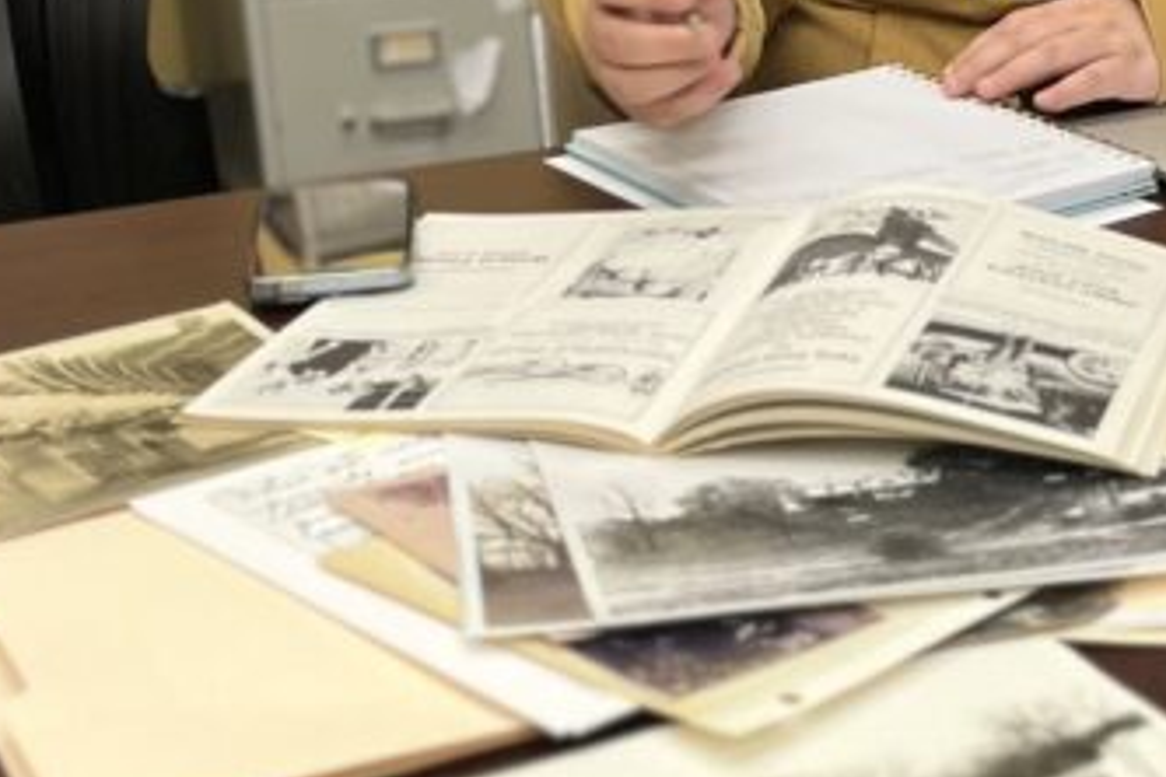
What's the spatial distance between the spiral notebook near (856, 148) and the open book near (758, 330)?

It's about 26.0 cm.

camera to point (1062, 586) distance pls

The camera is 102.1 cm from point (1062, 586).

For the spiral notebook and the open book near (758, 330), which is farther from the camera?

I'd go with the spiral notebook.

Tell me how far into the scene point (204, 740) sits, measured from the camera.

Roughly 94.6 cm.

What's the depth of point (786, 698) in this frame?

Looks like 95.5 cm.

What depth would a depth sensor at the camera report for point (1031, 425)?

Close to 107.4 cm.

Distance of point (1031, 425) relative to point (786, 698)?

15.9 cm

